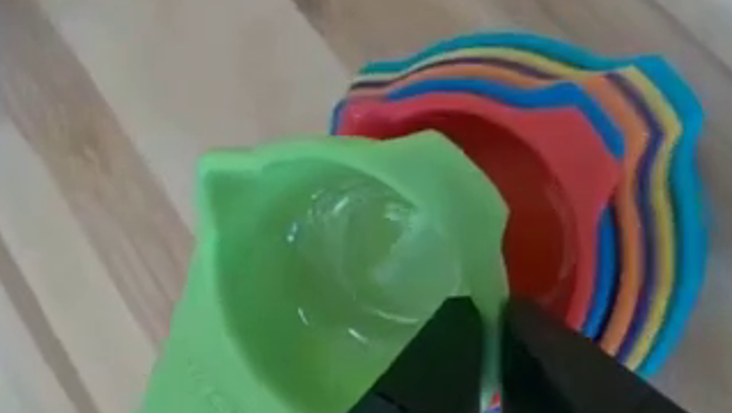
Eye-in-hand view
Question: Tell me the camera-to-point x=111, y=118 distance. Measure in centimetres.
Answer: about 29.9 cm

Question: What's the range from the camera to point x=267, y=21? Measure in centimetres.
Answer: about 25.4 cm

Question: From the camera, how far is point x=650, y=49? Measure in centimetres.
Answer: about 18.5 cm

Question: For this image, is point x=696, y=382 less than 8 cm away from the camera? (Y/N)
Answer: N

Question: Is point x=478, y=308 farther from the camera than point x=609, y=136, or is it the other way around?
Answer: point x=609, y=136

